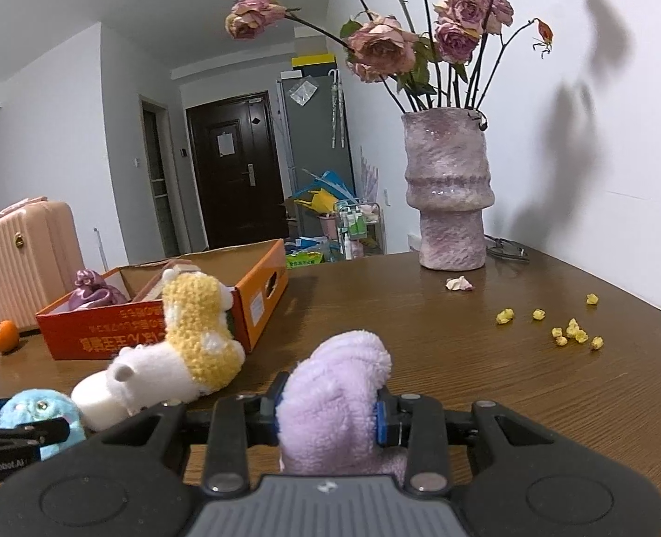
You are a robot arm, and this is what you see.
is pixel <398, 356> closer than 0.6 meters to the camera
Answer: yes
Calculate the distance from pixel <332, 123> to pixel <92, 423>. Reply in plain English.
Answer: A straight line from pixel <332, 123> to pixel <92, 423> would be 3.01 meters long.
I'd like the distance from the camera to pixel <332, 123>. Reply in plain English.
Answer: The z-distance from the camera to pixel <332, 123> is 2.87 meters.
Find the distance between pixel <514, 234> and pixel <197, 216>. Reply in plain English.
Answer: Measured in 3D, the distance from pixel <514, 234> to pixel <197, 216> is 4.55 meters.
Estimate depth: pixel <197, 216>. Reply in plain English.
Answer: In this image, the depth of pixel <197, 216> is roughly 4.57 meters.
What is the distance between the camera and pixel <154, 173>? Reply in plain English.
Answer: Looking through the camera, pixel <154, 173> is about 3.43 meters away.
How much farther than pixel <92, 423> is pixel <514, 234> from the camera? Reply in plain English.
Answer: Taking pixel <92, 423> as the reference, pixel <514, 234> is farther away by 0.44 meters.
